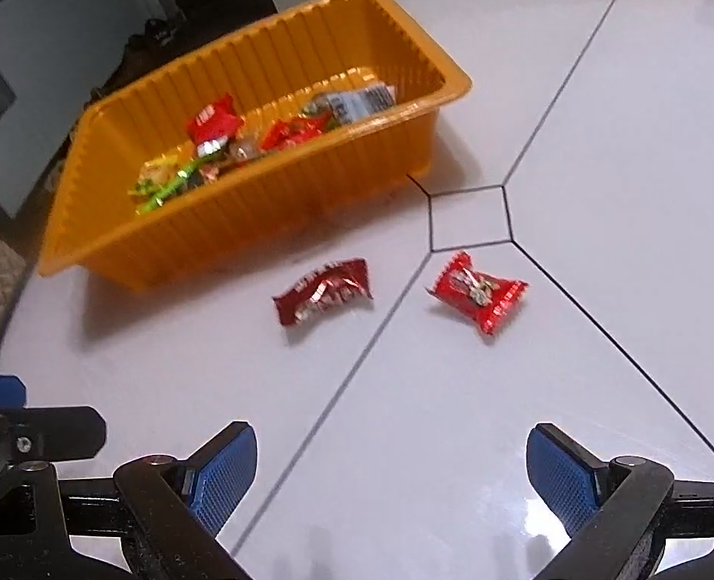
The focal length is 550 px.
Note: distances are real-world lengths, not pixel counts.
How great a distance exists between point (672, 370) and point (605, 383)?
0.108ft

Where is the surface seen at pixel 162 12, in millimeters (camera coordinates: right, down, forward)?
(-1139, -1591, 2832)

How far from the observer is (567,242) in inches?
11.32

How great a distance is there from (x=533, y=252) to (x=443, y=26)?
0.287 metres

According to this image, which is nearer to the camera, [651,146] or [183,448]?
[183,448]

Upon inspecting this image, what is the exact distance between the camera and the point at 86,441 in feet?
0.599

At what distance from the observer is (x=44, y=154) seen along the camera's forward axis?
209.9 cm

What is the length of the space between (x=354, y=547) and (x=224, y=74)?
37.7 cm

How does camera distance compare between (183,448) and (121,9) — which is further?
(121,9)

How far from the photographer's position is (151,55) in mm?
2621

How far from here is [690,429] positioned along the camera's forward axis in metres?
0.207

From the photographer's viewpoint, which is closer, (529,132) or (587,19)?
(529,132)

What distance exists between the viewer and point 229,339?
317mm

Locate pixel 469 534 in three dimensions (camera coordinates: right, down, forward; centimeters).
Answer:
(4.5, 10.0, 21.3)

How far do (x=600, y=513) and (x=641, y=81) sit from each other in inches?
14.74

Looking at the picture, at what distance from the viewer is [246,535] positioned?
241mm

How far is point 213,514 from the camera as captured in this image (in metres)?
0.101

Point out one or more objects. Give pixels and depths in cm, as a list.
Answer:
- brighter red candy (478,293): 26.3 cm
- dark red wrapper (323,293): 29.4 cm
